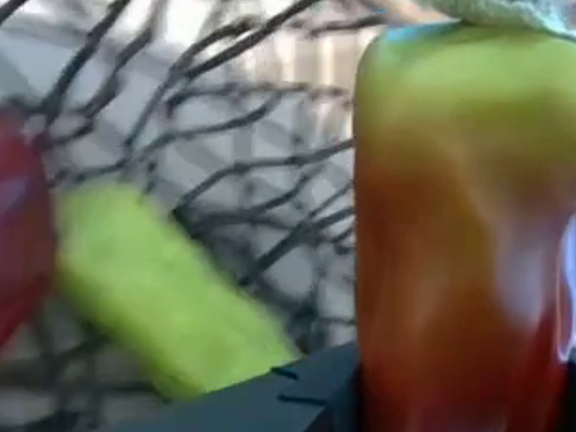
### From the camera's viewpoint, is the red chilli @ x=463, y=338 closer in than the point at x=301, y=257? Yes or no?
Yes

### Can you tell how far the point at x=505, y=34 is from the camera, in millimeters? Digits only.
74

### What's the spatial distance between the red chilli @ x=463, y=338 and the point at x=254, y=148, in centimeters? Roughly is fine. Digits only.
21

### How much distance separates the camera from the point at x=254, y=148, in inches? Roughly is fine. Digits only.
11

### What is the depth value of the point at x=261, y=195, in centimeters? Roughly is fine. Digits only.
27

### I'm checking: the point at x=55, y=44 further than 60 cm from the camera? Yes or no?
No

